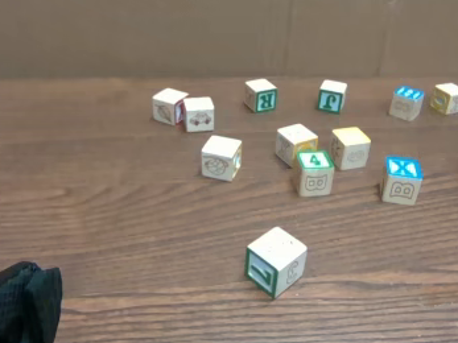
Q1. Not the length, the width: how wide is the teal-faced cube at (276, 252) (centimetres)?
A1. 3.9 cm

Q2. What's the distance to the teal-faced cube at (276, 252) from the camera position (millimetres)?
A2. 290 mm

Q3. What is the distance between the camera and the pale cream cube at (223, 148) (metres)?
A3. 0.399 m

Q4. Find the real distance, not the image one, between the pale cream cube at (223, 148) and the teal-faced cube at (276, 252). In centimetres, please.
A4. 13.6 cm

